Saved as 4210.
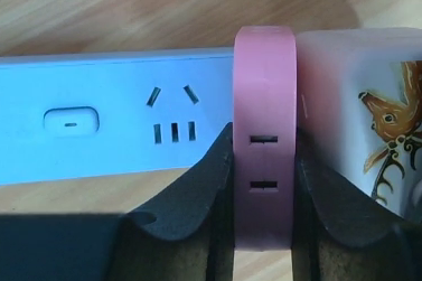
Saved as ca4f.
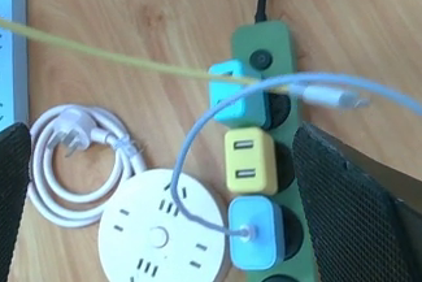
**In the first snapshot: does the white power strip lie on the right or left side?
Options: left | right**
left

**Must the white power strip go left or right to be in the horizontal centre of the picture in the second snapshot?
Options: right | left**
right

